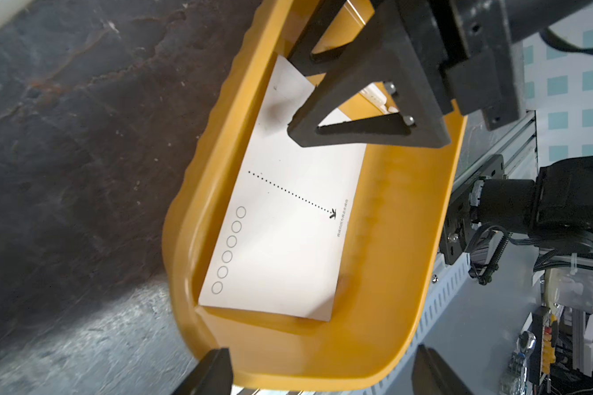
By how much, and which way, is the yellow tray at column 290, row 352 off to the side of the gripper?
Left 1.5 cm.
How far should I advance the hand so its fingertips are level with the yellow tray at column 290, row 352?
Approx. 3.8 cm.
